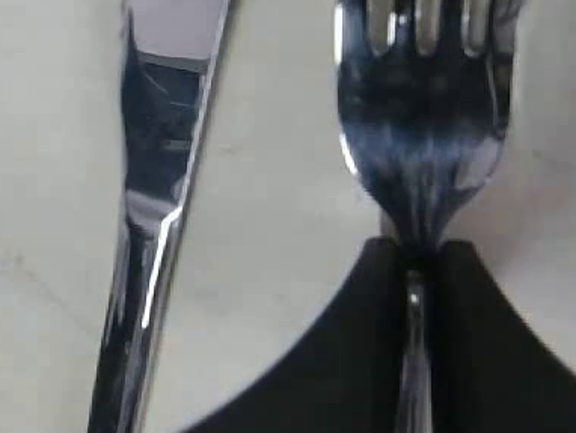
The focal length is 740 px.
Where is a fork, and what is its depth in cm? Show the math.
Pixel: (424, 113)
Edge pixels: (341, 122), (504, 140)
Span in the image = sqrt((504 - 341)**2 + (140 - 122)**2) = 164 px
Actual span ~ 2.4 cm
Distance = focal length * actual span / span in the image = 740 * 2.4 / 164 = 10.8 cm
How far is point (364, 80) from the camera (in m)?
0.106
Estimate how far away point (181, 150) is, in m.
0.129
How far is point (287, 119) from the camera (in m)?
0.120
